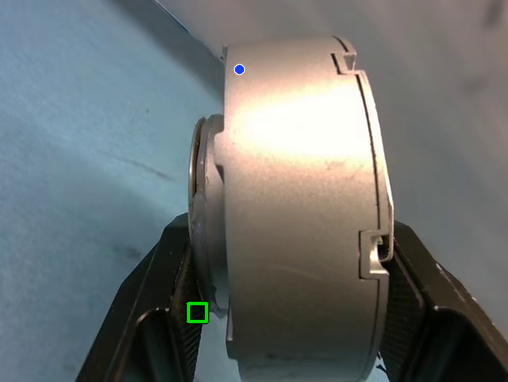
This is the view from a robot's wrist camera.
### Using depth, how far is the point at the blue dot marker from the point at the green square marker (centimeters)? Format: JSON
{"answer_cm": 6.2}

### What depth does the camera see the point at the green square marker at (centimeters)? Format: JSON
{"answer_cm": 7.9}

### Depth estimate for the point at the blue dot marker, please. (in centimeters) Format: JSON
{"answer_cm": 7.9}

